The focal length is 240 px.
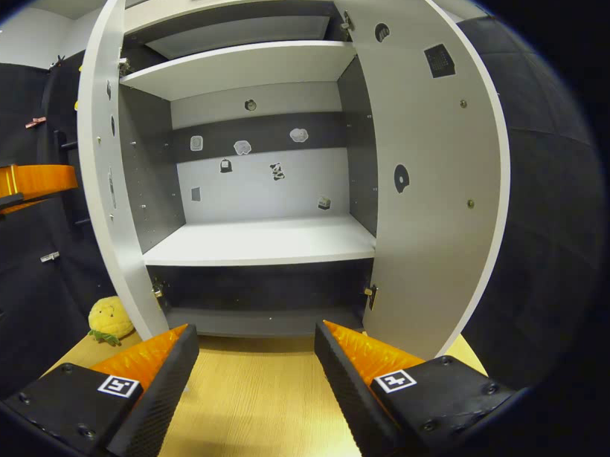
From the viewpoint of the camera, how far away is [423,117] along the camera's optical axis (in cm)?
21.2

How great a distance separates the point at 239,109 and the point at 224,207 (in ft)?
1.036

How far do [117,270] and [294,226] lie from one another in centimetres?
41.0

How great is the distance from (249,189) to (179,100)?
36.6 cm

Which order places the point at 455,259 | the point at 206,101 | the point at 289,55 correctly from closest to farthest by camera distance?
1. the point at 455,259
2. the point at 289,55
3. the point at 206,101

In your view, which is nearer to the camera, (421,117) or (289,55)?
(421,117)

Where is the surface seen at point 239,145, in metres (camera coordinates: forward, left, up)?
(0.581, 0.167, 0.252)

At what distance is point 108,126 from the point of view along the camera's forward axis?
0.278m

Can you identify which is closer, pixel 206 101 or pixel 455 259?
pixel 455 259

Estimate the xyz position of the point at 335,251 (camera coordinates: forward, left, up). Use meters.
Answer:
(0.435, -0.056, -0.048)

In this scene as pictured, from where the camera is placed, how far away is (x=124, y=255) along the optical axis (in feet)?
1.088

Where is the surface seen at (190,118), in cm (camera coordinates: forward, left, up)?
(53.8, 30.2, 35.0)

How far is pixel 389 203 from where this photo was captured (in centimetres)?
34.9

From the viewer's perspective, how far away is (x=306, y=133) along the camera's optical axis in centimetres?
58.7

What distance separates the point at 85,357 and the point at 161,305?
0.329m

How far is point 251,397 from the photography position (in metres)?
0.365

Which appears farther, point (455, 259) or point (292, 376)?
point (292, 376)

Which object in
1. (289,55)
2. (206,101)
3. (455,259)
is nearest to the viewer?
(455,259)

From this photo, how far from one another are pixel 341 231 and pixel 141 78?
0.600m

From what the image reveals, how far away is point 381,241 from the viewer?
39.4cm

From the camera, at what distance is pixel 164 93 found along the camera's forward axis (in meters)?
0.447

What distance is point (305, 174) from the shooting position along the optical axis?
62.5 cm

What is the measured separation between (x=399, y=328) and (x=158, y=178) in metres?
0.611
